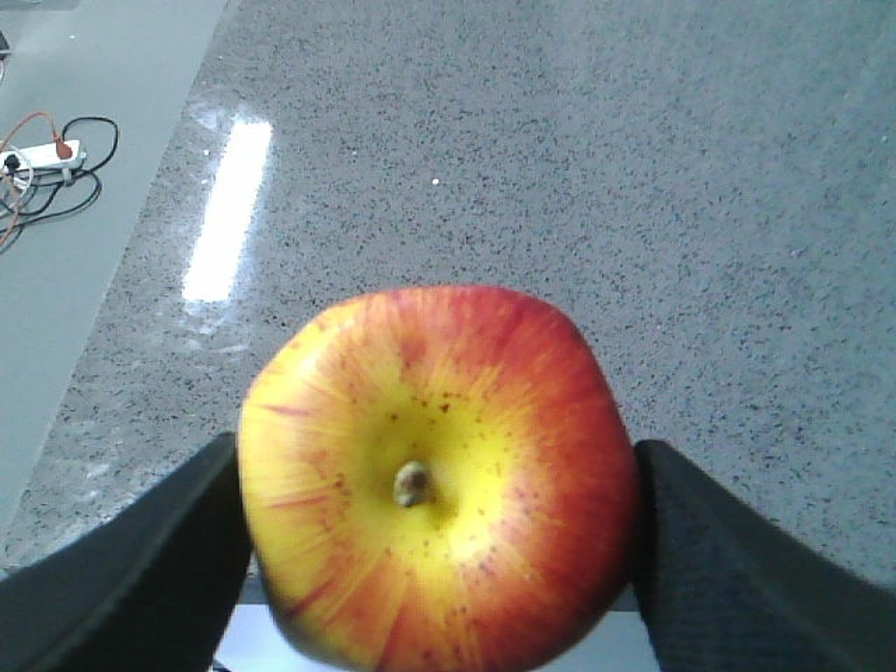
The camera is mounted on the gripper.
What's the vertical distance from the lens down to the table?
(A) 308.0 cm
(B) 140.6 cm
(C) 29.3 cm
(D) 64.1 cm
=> (C) 29.3 cm
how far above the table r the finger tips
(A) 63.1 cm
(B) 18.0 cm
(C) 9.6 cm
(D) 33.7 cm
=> (B) 18.0 cm
